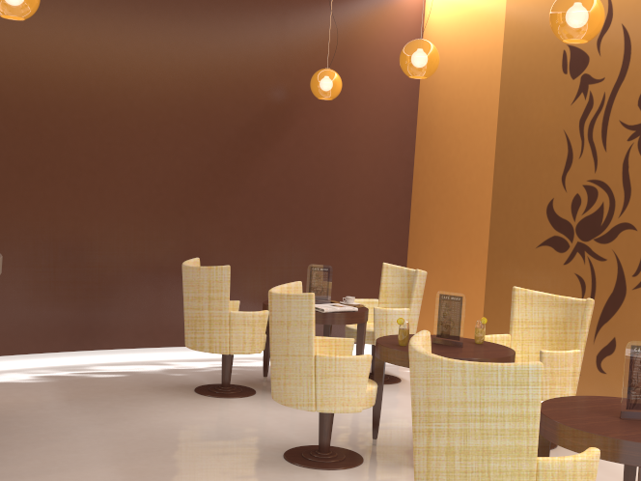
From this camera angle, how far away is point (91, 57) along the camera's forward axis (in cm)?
741

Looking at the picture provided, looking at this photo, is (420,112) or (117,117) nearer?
(117,117)

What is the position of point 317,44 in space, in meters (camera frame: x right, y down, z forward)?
(-0.03, -1.95, 8.51)

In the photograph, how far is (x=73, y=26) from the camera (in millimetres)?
7294

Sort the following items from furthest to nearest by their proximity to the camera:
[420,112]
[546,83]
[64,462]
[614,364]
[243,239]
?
[420,112]
[243,239]
[546,83]
[614,364]
[64,462]

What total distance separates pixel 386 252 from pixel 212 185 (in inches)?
79.3

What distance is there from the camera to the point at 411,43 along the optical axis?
6227 millimetres

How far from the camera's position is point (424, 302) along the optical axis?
28.5 feet

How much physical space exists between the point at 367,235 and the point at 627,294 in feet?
11.1

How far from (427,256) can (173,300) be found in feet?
8.44

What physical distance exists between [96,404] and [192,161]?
2.70 m

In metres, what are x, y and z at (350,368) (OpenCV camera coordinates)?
(0.17, 0.71, 4.77)

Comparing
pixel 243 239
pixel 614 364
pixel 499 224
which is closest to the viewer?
pixel 614 364

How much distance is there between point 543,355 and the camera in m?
5.40

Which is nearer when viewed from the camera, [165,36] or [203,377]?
[203,377]

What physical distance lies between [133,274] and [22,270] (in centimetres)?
98

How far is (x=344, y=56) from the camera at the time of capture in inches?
340

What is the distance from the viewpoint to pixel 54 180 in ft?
23.9

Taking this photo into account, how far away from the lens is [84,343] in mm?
7560

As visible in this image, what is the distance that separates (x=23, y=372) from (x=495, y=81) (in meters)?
4.74

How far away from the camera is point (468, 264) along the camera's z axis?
7.96m

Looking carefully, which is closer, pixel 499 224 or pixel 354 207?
pixel 499 224

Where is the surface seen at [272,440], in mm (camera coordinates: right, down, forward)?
(-299, 1262, 5429)
